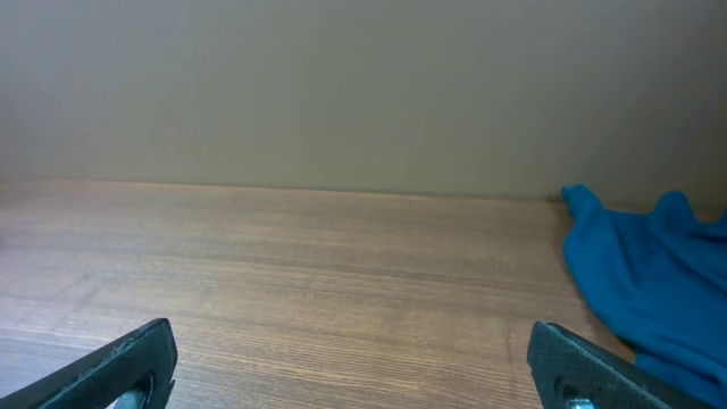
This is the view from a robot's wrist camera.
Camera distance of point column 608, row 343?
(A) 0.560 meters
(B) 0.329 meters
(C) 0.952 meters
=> B
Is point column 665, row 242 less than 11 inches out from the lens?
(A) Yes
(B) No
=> B
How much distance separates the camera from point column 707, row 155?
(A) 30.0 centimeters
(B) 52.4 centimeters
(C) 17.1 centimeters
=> B
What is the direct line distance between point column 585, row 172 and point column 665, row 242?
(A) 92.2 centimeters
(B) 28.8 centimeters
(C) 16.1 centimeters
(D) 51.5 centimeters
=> C
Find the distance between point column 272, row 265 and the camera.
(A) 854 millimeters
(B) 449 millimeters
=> B
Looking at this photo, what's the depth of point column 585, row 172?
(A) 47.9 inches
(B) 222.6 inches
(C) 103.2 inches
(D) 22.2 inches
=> D
